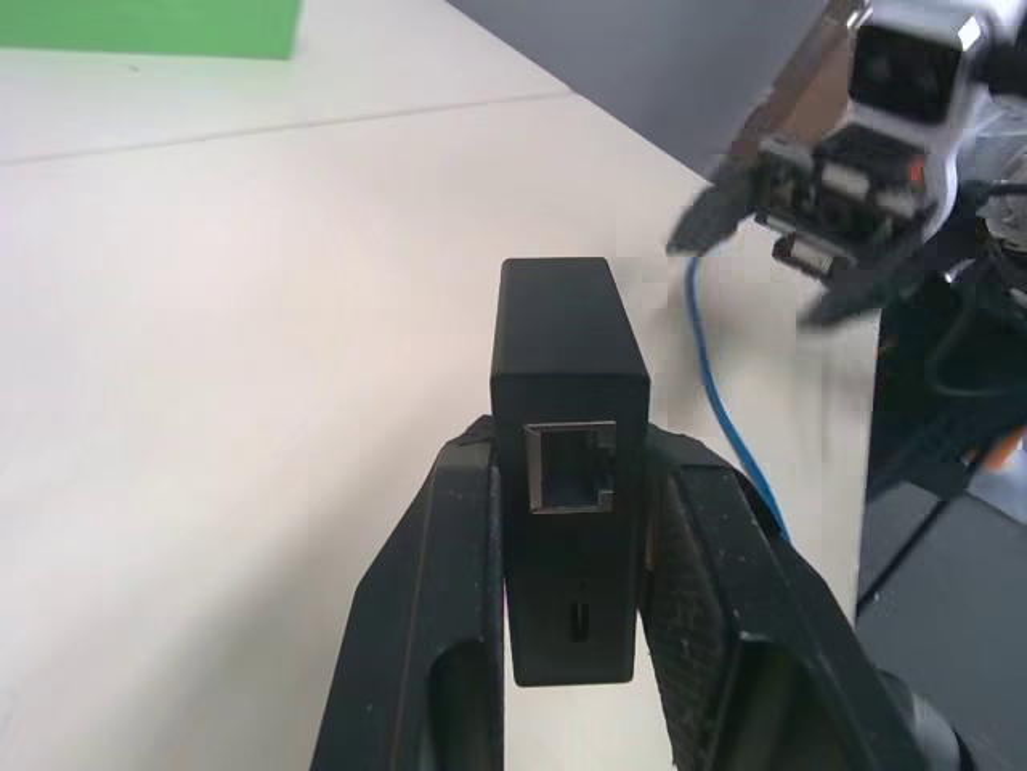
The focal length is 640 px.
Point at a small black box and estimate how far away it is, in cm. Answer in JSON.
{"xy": [568, 368], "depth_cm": 7.8}
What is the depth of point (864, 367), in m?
0.46
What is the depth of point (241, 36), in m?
0.39
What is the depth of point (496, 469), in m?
0.08
